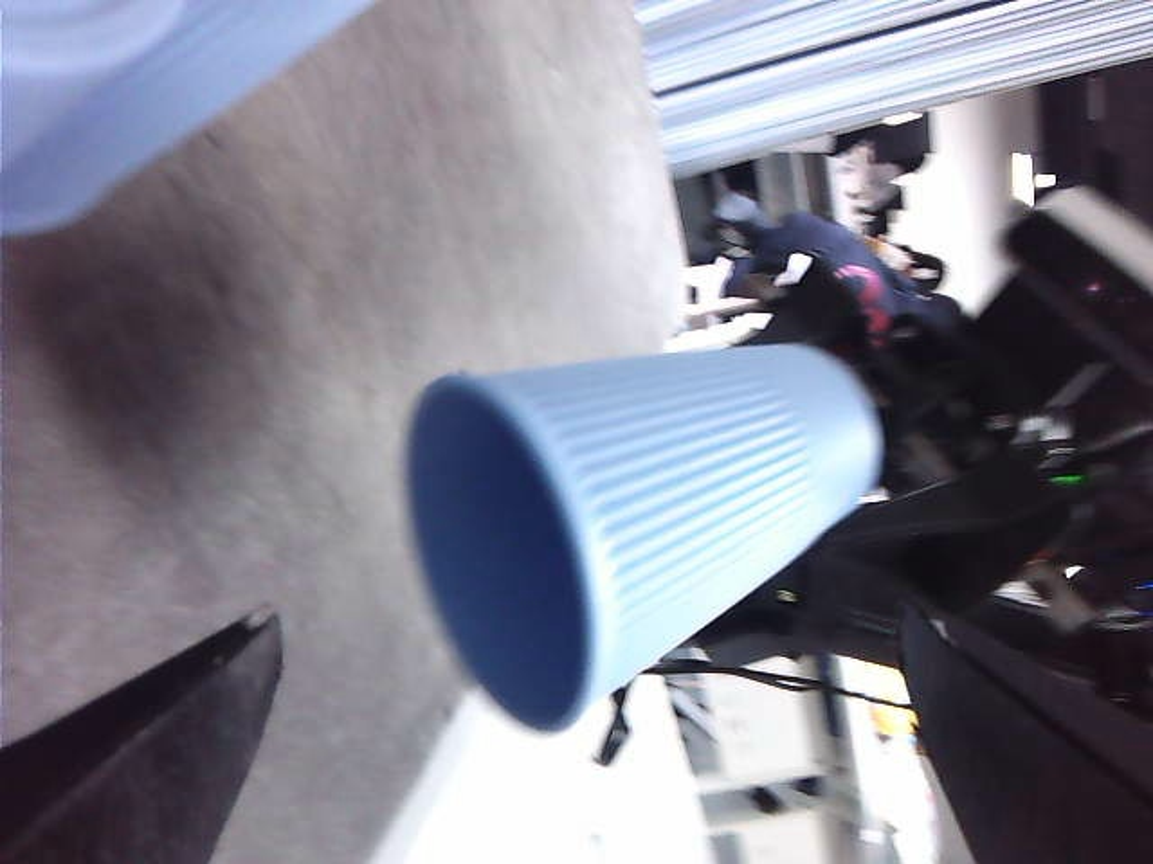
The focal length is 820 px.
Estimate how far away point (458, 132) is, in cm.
43.6
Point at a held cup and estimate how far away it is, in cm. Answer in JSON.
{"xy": [631, 522], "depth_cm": 14.1}
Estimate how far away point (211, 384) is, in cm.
25.9
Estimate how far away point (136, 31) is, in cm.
12.0
